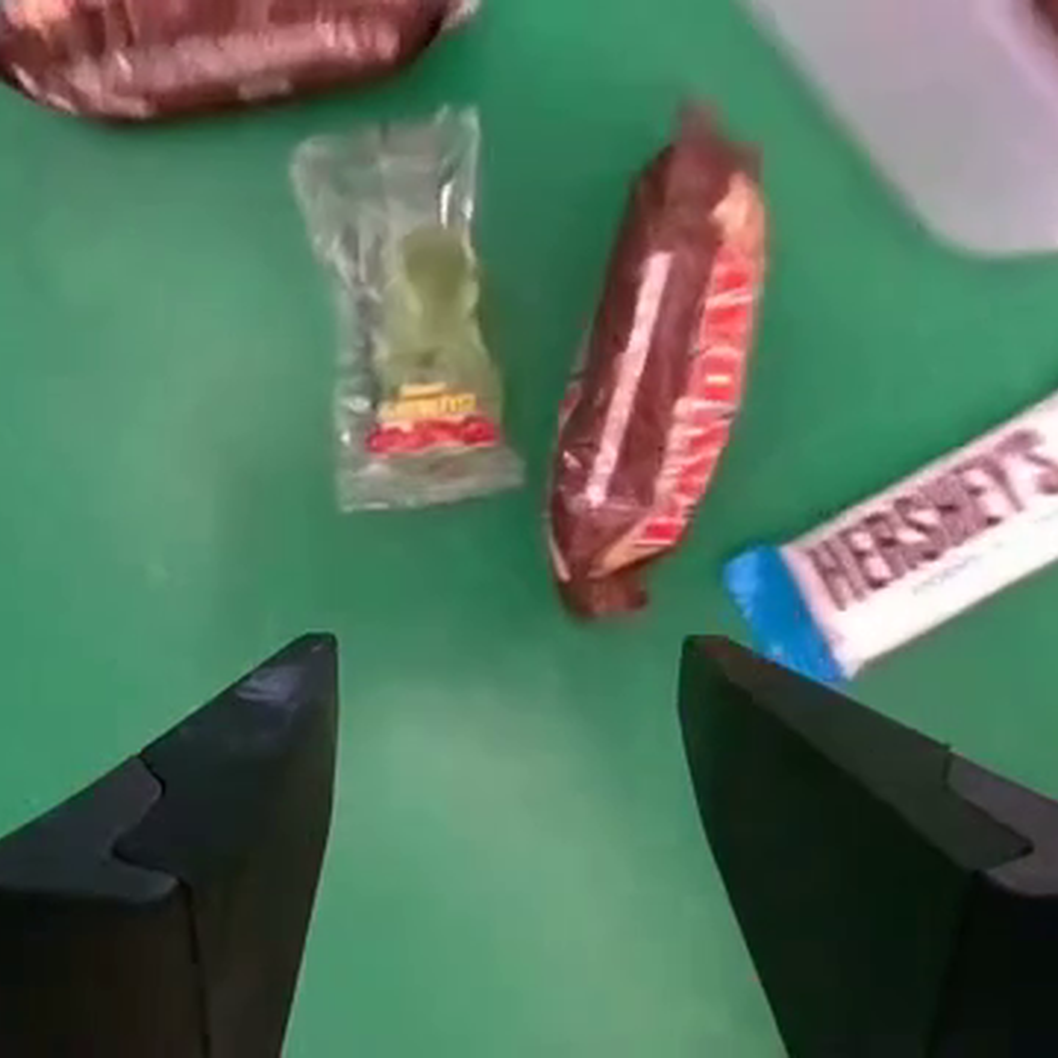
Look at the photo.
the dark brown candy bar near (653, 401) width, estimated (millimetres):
30
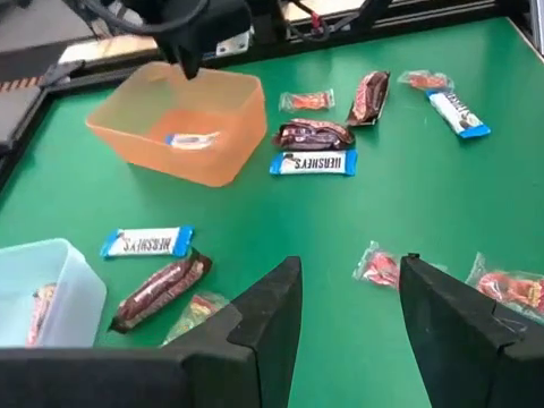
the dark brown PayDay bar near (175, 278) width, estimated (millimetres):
26
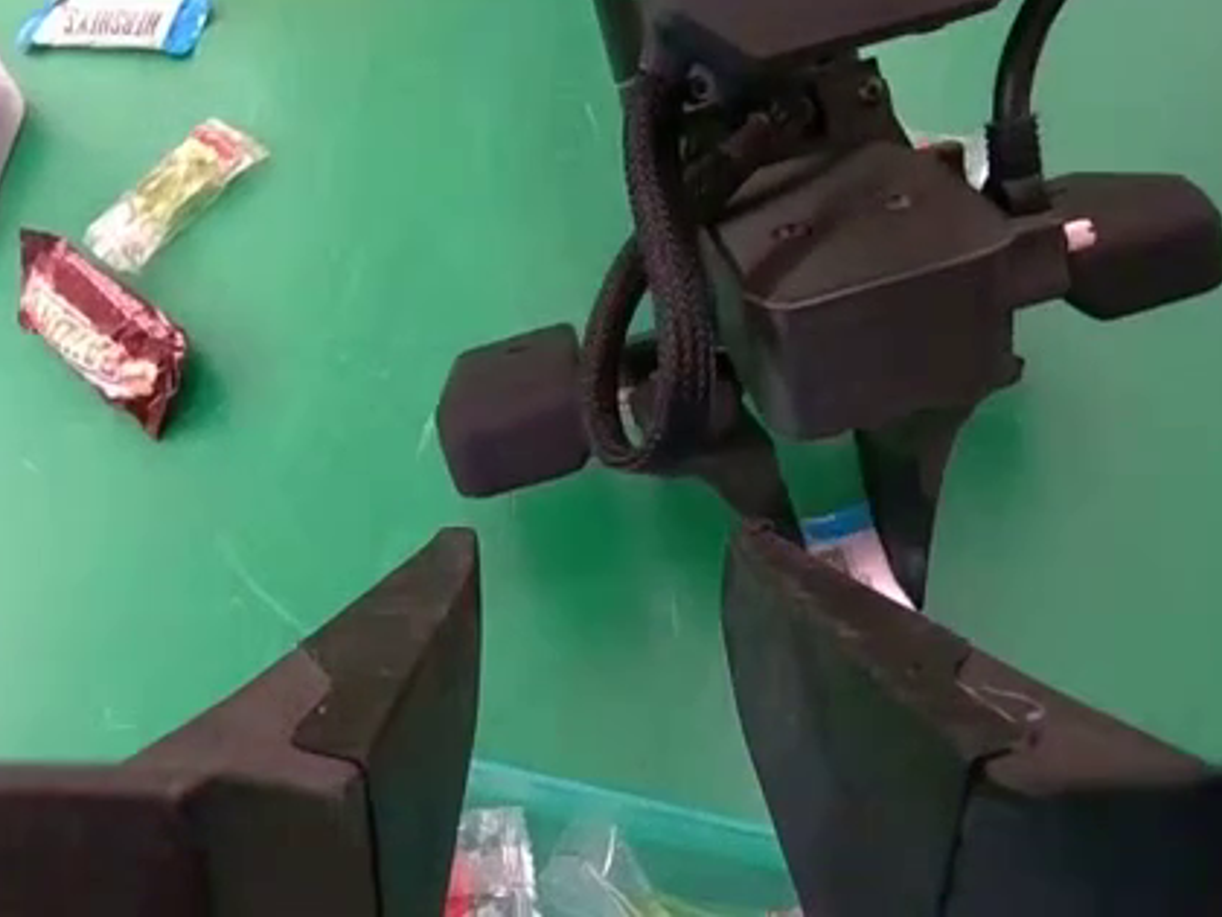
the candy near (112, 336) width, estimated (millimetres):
32
